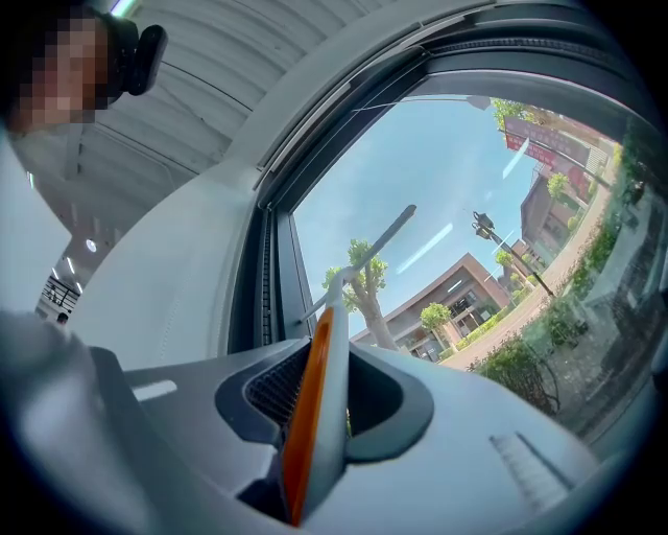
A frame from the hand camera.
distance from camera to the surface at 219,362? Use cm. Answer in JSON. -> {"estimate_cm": 5.6}
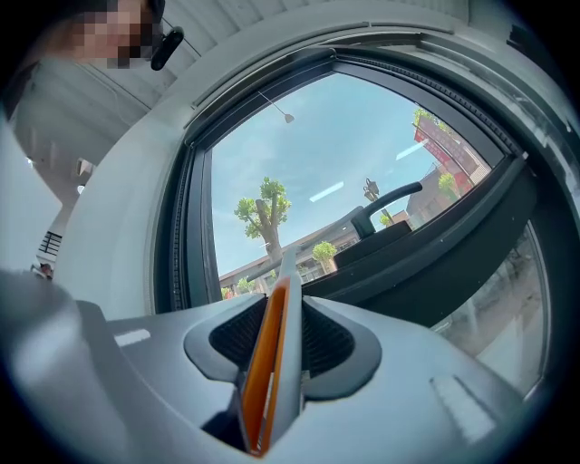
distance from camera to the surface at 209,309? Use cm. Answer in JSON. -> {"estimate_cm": 6.5}
